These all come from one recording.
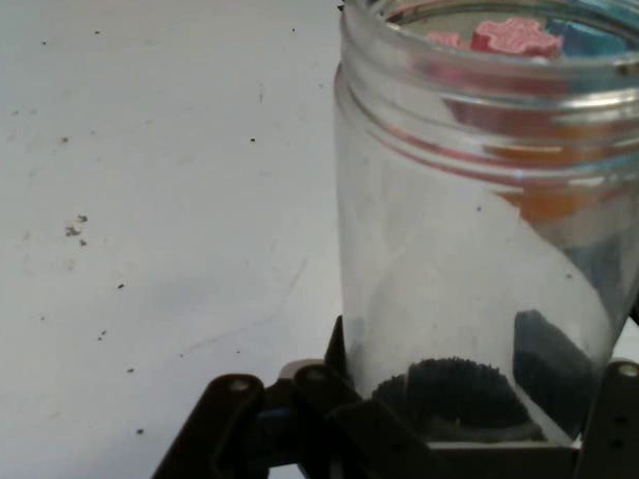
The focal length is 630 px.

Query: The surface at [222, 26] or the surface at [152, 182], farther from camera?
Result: surface at [222, 26]
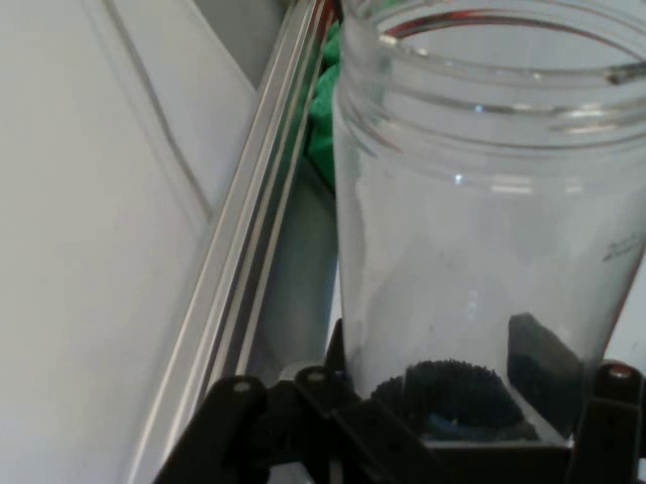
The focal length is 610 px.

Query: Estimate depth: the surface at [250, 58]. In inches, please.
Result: 35.0
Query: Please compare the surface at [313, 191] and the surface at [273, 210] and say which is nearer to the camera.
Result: surface at [273, 210]
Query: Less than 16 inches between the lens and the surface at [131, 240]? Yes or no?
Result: No.
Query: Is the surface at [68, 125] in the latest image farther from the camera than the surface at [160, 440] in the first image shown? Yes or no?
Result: Yes.
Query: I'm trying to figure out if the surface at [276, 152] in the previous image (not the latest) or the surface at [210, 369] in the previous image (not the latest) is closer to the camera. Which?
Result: surface at [210, 369] in the previous image (not the latest)
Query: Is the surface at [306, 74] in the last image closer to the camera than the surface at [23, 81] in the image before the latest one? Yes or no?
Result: No.
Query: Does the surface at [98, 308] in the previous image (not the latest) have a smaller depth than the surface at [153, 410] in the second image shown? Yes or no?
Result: Yes.
